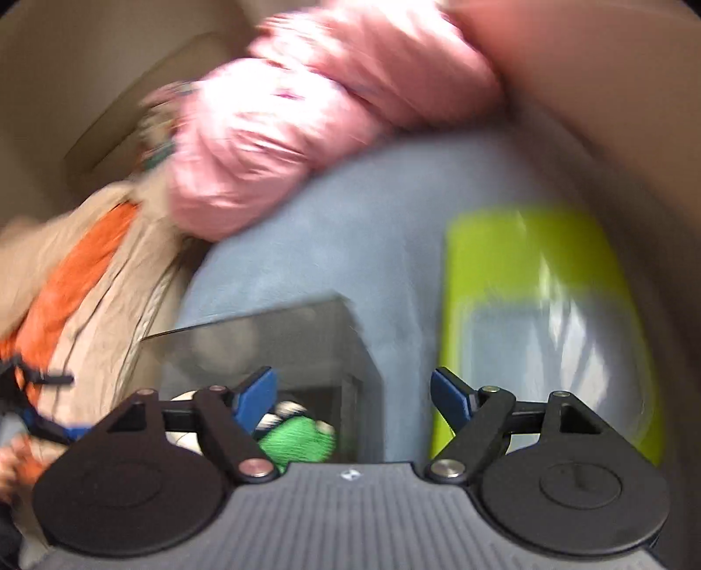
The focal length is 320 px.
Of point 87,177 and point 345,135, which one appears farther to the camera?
point 87,177

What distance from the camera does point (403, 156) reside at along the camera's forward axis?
70.7cm

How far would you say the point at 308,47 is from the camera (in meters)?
0.679

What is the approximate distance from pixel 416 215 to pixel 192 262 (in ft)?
2.959

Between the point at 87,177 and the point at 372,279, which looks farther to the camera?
the point at 87,177

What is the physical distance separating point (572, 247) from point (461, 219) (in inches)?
7.51

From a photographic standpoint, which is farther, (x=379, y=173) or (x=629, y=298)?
(x=379, y=173)

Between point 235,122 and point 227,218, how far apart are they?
0.235 m

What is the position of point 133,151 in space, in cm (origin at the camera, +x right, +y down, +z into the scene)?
(-161.9, -110.6, 179.1)

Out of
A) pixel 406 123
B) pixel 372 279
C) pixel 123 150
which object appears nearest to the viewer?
pixel 372 279

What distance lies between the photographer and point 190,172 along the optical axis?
69.4cm

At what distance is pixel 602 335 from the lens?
0.909 feet

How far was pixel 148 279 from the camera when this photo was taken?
0.883 meters

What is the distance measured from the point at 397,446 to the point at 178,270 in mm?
1002

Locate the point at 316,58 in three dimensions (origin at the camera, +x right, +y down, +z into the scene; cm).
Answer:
(-9.8, -62.8, 66.3)

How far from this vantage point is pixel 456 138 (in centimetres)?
68.3

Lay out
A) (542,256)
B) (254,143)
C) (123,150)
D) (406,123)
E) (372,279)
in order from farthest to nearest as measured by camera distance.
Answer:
(123,150)
(406,123)
(254,143)
(372,279)
(542,256)

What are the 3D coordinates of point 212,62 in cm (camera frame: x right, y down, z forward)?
(-85.5, -144.9, 142.4)

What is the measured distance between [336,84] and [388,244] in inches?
18.02

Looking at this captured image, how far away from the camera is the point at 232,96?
24.85 inches

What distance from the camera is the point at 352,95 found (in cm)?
68.3

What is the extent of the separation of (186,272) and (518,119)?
1.137 meters

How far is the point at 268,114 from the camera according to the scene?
0.591 metres
